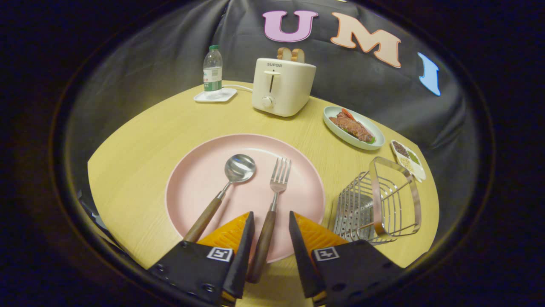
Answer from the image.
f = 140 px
Q: Give me the depth of point (333, 88). Use millimeters.
A: 534 mm
Q: Am I right that point (347, 173) is closer to the camera than point (361, 105), or not?
A: yes
Q: Point (295, 125) vs point (279, 151), which is nearer the lens?
A: point (279, 151)
Q: Is point (267, 99) more than 400 mm from where the picture was taken?
A: no
Q: Tell me how far into the scene point (281, 142) sits, measured from the camera. Use millimeters.
A: 225 mm
Q: Point (361, 105) to point (279, 151), how far? Use millimeters.
A: 577 mm
